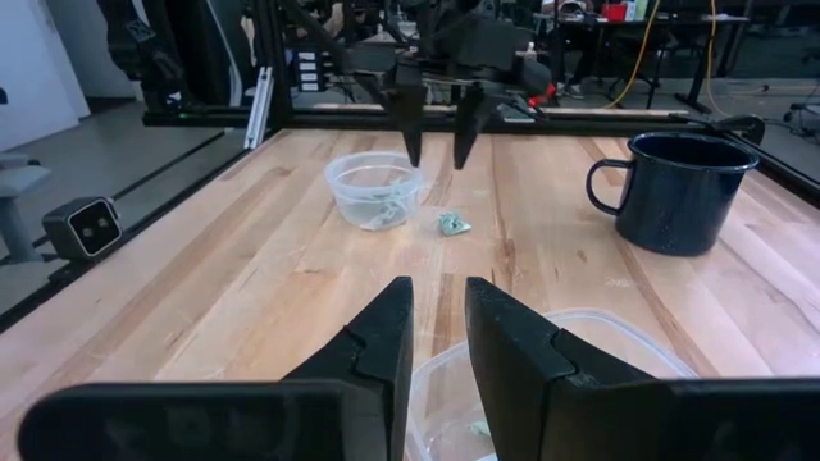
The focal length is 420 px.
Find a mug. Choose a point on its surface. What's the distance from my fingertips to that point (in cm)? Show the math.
Where the fingertips would meet: pixel (448, 301), depth ≈ 10.9 cm
Mug: pixel (677, 190), depth ≈ 36.9 cm
Forward = object depth - fingertip depth = 36.9 - 10.9 = 26.0 cm
Right of the fingertips ≈ 22.9 cm
Down from the fingertips ≈ -5.4 cm
Total distance = √(forward² + right² + down²) = √(26.0² + 22.9² + (-5.4)²) = 35.1 cm
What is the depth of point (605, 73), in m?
3.45
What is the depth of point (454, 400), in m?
0.26
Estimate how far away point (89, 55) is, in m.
3.71
